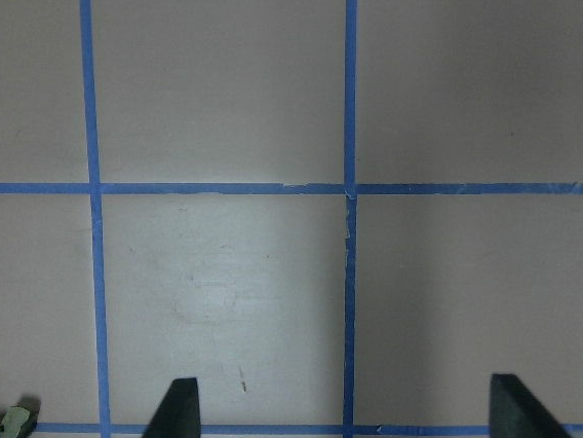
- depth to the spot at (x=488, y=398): 46.8 centimetres
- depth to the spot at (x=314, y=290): 46.0 centimetres
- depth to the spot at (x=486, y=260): 45.1 centimetres
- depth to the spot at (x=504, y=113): 43.4 centimetres
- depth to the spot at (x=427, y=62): 43.1 centimetres
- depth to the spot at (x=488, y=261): 45.1 centimetres
